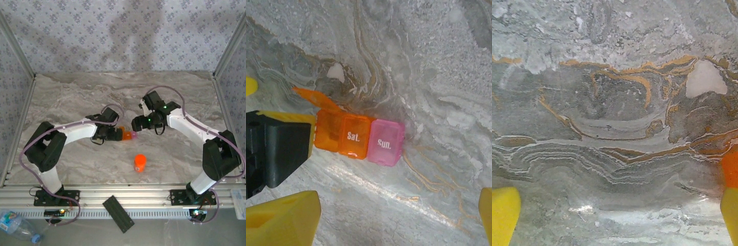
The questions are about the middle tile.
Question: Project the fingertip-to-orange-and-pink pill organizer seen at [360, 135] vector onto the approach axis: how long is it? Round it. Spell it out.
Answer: three inches

